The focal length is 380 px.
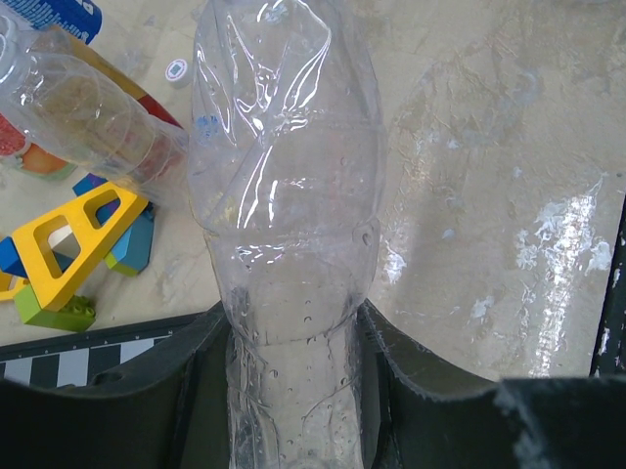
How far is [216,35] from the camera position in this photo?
0.088m

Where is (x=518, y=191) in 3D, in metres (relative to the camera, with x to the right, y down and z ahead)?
(0.151, -0.035, 0.286)

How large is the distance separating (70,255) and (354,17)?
372mm

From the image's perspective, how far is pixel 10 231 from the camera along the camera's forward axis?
0.455 m

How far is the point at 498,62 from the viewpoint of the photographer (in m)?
0.317

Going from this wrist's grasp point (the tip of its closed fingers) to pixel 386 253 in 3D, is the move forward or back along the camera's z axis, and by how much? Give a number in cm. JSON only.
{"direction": "forward", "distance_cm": 15.7}

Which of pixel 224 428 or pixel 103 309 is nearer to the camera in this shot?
pixel 224 428

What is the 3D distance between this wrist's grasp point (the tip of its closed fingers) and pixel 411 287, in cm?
16.5

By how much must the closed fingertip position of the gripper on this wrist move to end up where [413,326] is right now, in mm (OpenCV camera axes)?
(78, 42, 136)

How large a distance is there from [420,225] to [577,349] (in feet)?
0.441

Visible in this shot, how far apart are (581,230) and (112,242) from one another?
38.2cm

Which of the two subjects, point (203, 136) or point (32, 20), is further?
point (32, 20)

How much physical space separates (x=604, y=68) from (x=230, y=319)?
0.339 m

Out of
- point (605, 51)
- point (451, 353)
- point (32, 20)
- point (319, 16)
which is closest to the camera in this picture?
point (319, 16)

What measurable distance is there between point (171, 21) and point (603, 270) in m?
0.514

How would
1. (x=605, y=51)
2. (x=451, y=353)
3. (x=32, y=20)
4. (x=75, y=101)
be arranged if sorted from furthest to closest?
(x=32, y=20) > (x=605, y=51) > (x=451, y=353) > (x=75, y=101)

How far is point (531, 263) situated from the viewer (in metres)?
0.270

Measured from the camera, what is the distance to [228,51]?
0.281ft

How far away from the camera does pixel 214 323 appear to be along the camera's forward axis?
0.106 m

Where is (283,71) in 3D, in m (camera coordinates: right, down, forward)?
(-0.008, -0.036, 0.082)

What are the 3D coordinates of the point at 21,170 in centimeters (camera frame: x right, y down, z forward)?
(-32.6, -7.3, 41.2)

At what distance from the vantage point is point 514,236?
0.279 metres

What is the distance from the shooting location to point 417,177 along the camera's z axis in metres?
0.314

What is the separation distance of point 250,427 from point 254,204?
2.29 inches

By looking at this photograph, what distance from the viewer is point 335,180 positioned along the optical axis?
8.5 cm

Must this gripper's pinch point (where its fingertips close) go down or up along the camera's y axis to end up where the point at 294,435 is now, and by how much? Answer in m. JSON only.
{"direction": "down", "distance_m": 0.025}

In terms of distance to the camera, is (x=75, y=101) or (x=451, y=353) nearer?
(x=75, y=101)
